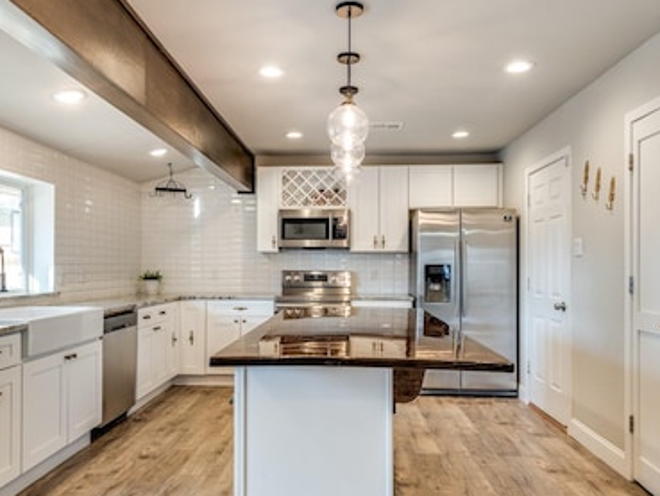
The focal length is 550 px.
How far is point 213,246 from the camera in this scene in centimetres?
577

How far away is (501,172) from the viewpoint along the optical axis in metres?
5.39

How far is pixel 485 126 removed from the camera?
459 cm

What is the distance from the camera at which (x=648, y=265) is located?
2860 mm

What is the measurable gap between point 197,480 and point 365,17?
8.39 ft

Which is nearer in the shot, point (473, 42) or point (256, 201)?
point (473, 42)

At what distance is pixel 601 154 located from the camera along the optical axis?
3408mm

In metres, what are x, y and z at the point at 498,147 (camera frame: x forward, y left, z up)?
(5.40, -1.64, 0.97)

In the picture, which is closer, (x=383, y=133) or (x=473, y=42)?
(x=473, y=42)

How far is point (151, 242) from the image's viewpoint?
5.79 meters

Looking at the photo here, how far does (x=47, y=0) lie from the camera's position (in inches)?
70.8

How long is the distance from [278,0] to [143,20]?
65 centimetres

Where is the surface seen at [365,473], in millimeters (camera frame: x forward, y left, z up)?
(2096, -137, -870)

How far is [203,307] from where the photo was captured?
17.3 ft

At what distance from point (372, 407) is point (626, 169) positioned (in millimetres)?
2075

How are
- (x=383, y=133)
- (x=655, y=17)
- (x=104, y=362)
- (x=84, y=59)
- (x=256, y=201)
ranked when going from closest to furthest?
(x=84, y=59) → (x=655, y=17) → (x=104, y=362) → (x=383, y=133) → (x=256, y=201)

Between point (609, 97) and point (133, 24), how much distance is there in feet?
8.84

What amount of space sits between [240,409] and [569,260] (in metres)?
2.73

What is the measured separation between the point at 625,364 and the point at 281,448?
2079mm

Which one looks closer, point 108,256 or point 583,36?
point 583,36

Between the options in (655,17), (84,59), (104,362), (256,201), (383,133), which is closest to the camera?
(84,59)

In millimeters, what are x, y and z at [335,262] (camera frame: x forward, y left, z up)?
(5722, -54, -155)

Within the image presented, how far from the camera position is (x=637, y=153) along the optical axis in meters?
2.99
